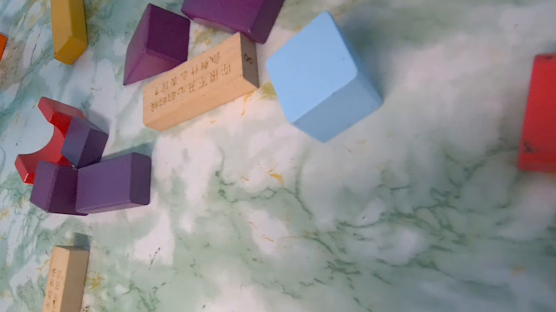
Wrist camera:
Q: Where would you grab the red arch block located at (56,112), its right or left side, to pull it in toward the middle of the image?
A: Right.
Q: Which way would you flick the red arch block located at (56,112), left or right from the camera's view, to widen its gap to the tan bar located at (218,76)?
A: Left.
